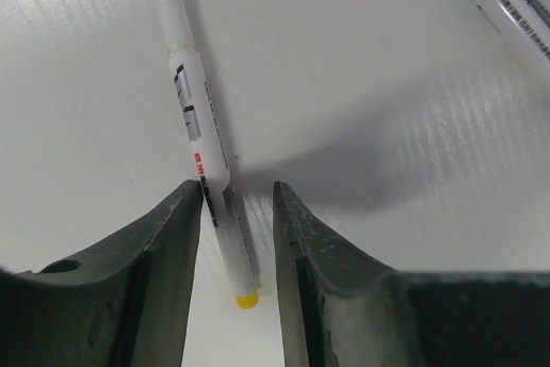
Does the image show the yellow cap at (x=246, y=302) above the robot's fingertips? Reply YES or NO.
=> NO.
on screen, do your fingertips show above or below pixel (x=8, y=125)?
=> Below.
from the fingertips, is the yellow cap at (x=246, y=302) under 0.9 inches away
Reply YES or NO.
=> NO.
